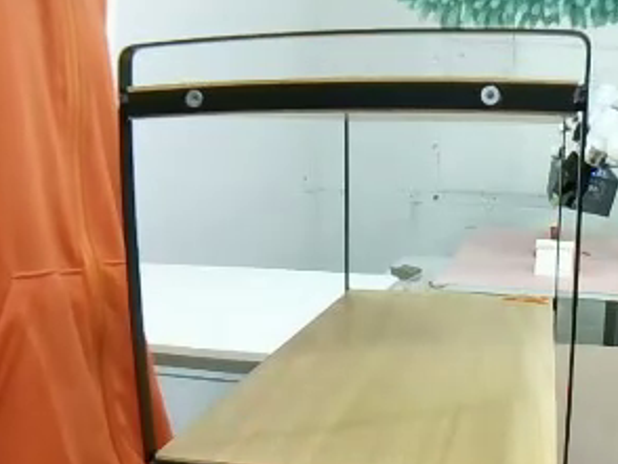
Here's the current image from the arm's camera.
In camera coordinates, the spot at 211,141 has a depth of 8.4 ft.
In camera coordinates, the spot at 156,135 has a depth of 7.2 ft.
In camera coordinates, the spot at 467,179 has a depth of 11.7 ft.
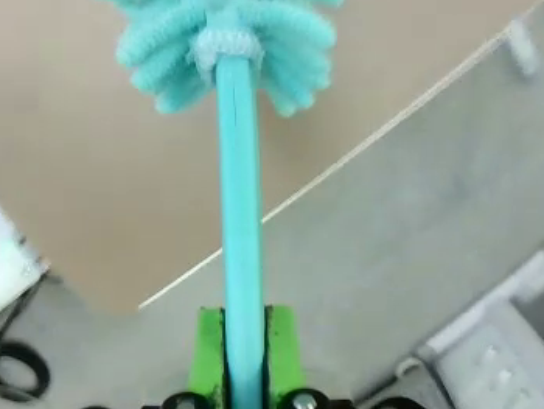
In camera coordinates, the spot at 173,45 has a depth of 0.5 ft.
In camera coordinates, the spot at 48,307 has a depth of 4.6 ft.
In camera coordinates, the spot at 122,377 has a depth of 4.9 ft.
